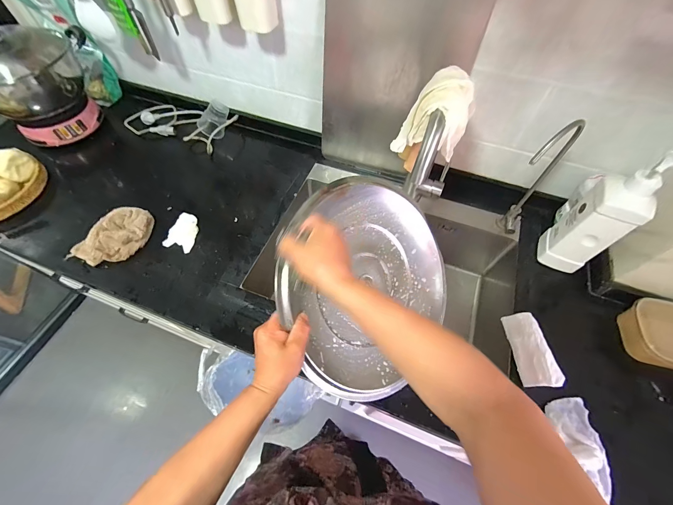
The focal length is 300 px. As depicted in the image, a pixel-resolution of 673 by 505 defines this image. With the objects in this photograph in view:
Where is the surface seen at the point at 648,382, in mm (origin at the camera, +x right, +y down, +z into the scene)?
(562, 235, 532)

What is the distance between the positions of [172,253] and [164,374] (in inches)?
35.84

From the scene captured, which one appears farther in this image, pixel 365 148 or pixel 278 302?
pixel 365 148

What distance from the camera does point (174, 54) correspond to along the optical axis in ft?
2.56

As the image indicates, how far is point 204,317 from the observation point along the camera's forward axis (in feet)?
1.94

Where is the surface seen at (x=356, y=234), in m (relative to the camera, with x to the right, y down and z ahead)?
(0.033, -0.030, 0.484)

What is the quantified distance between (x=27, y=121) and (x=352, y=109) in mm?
829

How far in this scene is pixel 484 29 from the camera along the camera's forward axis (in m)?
0.51

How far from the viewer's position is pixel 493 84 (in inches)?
23.09

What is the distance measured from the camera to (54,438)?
3.869 ft

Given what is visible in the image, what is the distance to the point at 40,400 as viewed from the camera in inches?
45.82

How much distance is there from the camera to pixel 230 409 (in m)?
0.34

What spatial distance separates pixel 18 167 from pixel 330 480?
962mm

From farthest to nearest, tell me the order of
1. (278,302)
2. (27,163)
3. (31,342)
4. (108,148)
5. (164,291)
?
(31,342) > (108,148) > (27,163) > (164,291) > (278,302)

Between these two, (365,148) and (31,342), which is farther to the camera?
(31,342)

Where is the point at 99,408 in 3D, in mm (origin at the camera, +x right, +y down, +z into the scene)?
(-991, 650, 1234)

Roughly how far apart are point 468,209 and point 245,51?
0.67 m

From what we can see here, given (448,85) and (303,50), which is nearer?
(448,85)

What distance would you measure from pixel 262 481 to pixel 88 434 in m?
1.36

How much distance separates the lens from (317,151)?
81.6 centimetres

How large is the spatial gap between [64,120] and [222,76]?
0.43 metres

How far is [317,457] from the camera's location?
37.0cm

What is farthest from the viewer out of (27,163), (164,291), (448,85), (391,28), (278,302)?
(27,163)
